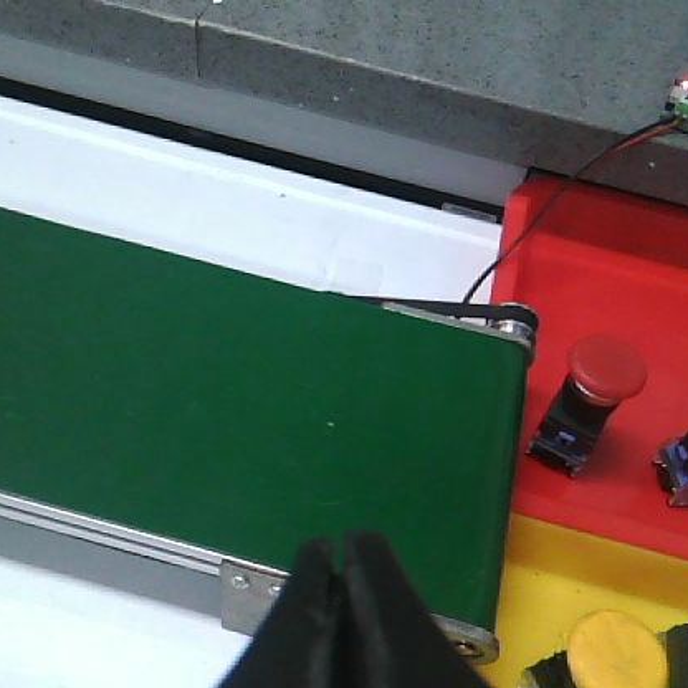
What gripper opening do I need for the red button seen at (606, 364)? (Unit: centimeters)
3.6 cm.
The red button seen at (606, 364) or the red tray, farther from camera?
The red tray.
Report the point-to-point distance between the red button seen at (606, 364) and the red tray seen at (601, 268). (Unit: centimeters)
17.0 cm.
